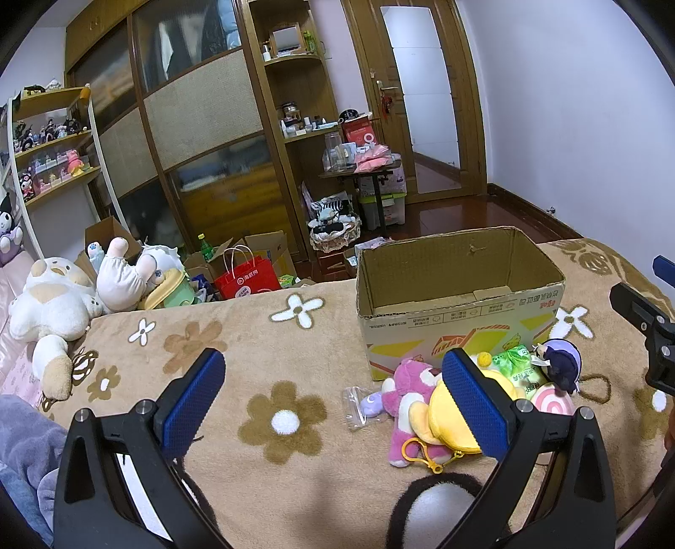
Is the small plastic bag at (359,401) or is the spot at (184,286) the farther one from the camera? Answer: spot at (184,286)
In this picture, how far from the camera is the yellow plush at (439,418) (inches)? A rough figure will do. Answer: 7
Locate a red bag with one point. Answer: (247,281)
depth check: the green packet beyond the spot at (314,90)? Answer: no
